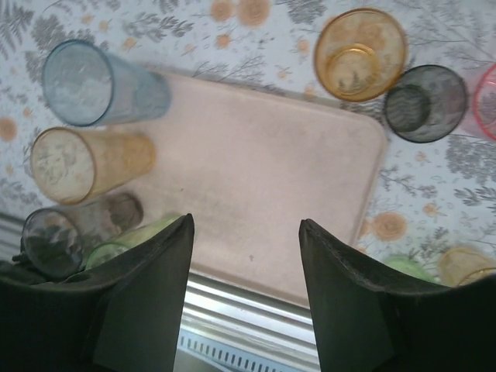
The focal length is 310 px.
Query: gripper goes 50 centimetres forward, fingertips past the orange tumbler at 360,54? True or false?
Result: True
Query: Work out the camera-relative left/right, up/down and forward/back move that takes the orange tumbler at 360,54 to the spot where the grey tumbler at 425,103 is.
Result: Right: 7.3 centimetres, down: 6.0 centimetres, back: 0.7 centimetres
